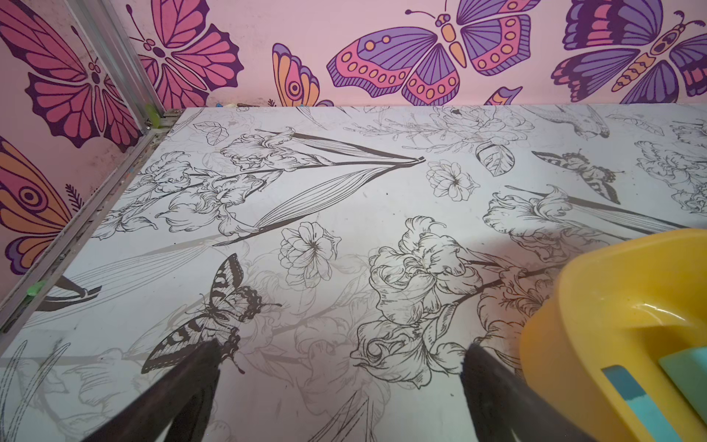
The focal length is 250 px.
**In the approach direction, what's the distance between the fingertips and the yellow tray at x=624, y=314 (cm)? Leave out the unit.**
7.0

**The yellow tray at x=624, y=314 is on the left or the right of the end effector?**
right

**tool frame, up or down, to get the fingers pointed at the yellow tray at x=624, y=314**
down

